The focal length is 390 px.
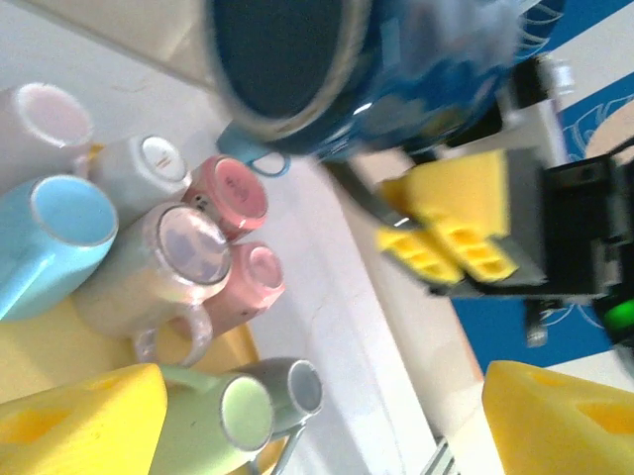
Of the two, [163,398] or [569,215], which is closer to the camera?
[163,398]

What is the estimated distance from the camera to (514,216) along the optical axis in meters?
0.151

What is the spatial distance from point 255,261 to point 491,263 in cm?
24.8

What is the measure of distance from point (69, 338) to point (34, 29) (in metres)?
0.351

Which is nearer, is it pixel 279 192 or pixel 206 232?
pixel 206 232

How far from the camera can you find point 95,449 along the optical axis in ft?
0.220

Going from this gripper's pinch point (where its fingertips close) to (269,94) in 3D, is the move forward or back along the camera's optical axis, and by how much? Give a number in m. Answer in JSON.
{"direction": "forward", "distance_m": 0.017}

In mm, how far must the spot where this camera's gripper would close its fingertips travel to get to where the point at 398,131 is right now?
77

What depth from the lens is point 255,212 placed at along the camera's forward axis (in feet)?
1.314

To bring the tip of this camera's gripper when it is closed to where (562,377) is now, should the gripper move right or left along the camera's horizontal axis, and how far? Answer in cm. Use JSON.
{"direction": "right", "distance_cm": 4.9}

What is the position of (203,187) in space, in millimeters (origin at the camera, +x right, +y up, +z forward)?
(-108, 47, 368)

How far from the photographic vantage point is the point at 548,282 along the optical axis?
6.78 inches

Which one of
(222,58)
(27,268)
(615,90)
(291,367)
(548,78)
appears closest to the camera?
(222,58)

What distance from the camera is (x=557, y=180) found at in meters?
0.183

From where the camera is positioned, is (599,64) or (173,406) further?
(599,64)

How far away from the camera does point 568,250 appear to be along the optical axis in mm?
171

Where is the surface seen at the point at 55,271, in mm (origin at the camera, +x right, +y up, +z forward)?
(-170, -23, 251)

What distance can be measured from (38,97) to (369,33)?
28.3 centimetres

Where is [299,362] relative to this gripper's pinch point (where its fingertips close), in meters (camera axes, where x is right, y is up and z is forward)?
(-0.019, -0.086, 0.279)

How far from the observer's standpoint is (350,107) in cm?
9.7

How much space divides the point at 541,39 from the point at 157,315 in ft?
2.689

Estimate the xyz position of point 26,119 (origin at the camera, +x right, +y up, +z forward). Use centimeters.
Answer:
(-19.6, 7.9, 26.0)

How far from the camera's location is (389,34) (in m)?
0.091

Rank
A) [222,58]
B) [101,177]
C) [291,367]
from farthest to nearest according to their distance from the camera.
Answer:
[291,367]
[101,177]
[222,58]

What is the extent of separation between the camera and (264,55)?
0.365 ft

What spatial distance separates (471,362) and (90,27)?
0.847 meters

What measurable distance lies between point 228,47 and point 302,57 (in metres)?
0.033
